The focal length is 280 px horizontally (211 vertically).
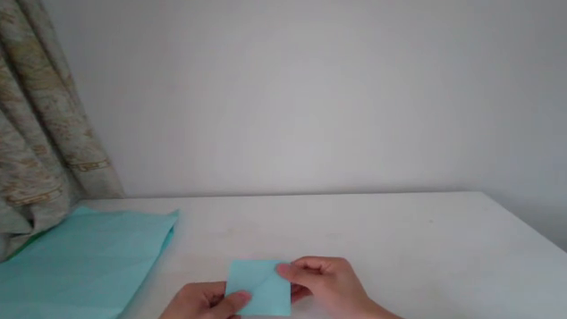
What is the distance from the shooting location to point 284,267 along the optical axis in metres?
0.322

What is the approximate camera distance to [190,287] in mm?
278

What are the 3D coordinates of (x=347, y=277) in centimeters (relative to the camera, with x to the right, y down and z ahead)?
(7.3, 17.9, 30.0)

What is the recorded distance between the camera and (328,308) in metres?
0.279

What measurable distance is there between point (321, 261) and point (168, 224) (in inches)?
11.82

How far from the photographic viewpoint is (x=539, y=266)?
1.336 feet

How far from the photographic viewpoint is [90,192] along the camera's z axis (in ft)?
1.903

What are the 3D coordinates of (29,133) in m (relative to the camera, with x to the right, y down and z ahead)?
(-0.343, -0.045, 0.368)

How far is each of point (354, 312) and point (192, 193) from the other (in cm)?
52.0

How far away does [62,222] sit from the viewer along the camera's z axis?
0.480 m

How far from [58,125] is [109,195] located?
0.234m

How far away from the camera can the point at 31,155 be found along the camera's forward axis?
0.370 m

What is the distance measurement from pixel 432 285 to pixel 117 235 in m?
0.500

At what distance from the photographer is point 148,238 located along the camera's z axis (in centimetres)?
43.9

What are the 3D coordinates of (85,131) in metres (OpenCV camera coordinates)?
(-0.347, -0.062, 0.482)

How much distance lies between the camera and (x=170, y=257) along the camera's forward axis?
408 mm
